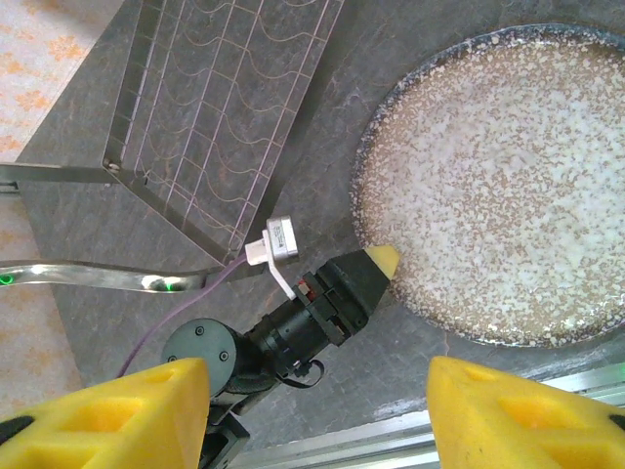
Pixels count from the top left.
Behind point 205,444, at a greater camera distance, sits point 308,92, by 2.2 inches.
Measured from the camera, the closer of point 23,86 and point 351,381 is point 351,381.
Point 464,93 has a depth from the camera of 13.6 inches.
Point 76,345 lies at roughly 29.5 inches from the camera.
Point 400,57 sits 15.0 inches from the camera.
